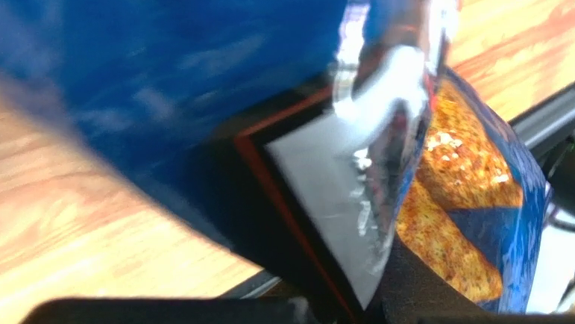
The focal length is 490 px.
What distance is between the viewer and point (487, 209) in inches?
5.54

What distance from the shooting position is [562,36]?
1.033ft

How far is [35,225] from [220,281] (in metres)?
0.086

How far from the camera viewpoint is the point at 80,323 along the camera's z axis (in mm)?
36

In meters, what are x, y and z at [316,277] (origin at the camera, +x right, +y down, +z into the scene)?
(0.005, 0.017, 0.074)

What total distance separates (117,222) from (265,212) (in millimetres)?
119

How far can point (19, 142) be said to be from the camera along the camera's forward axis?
0.460ft

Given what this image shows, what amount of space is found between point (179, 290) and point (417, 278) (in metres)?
0.143

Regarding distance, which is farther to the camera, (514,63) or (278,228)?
(514,63)

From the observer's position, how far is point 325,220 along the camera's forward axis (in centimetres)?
6.8

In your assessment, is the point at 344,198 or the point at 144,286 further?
the point at 144,286

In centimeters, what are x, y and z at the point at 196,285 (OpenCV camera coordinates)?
(-3.7, 5.2, 21.3)

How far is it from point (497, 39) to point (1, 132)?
238mm

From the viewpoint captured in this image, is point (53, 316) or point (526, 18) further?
point (526, 18)

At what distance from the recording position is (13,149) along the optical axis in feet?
0.461

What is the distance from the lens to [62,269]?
6.67 inches

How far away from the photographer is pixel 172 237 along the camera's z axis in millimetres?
191

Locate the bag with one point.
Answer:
(163, 10)
